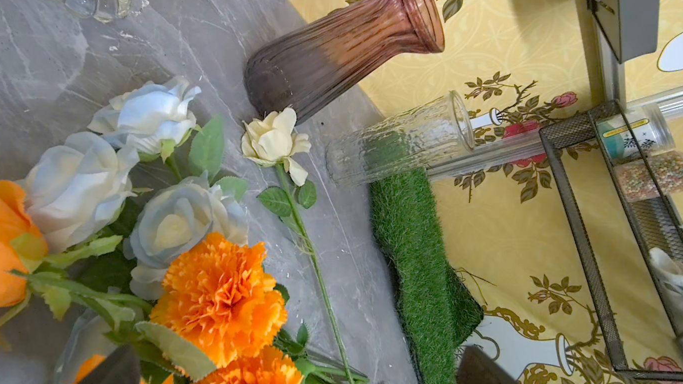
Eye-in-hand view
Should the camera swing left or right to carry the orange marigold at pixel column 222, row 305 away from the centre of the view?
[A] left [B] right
B
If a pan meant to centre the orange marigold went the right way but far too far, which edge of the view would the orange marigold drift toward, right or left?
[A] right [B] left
A
